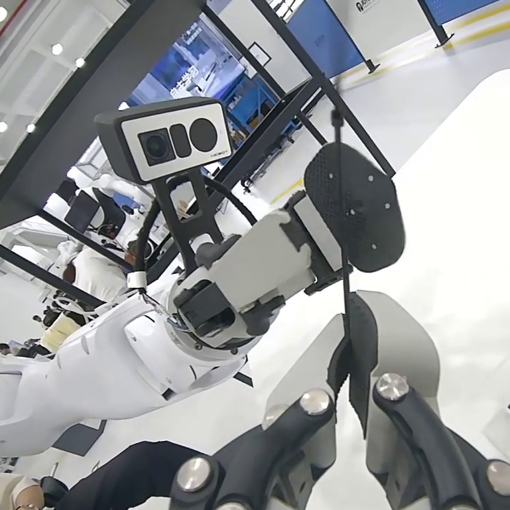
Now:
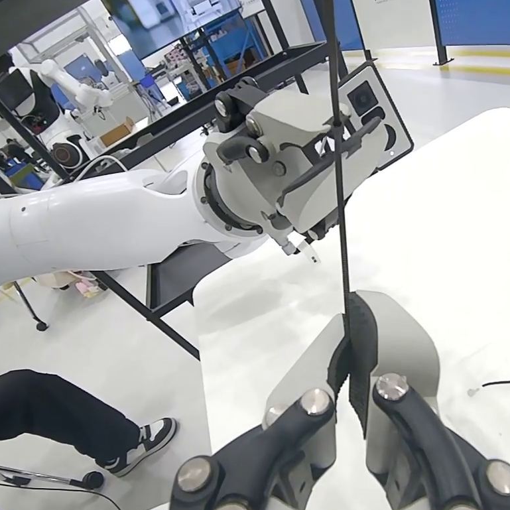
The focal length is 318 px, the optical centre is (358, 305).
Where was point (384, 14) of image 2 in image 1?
[373, 21]
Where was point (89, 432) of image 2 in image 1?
hidden
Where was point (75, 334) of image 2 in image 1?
[185, 395]
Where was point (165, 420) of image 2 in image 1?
hidden
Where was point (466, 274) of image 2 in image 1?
[489, 271]
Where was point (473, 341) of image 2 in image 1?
[507, 346]
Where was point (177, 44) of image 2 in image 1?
hidden
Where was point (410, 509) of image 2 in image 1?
on the gripper
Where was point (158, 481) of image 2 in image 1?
out of view
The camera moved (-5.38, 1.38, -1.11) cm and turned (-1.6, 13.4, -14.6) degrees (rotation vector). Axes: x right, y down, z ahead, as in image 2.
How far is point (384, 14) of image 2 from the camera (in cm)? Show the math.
Same point in image 1: (373, 21)
Lens distortion: too large to triangulate
Depth ≈ 295.0 cm
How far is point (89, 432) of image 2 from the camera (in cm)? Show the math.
Same point in image 1: hidden, so can't triangulate
Depth ≈ 81.0 cm
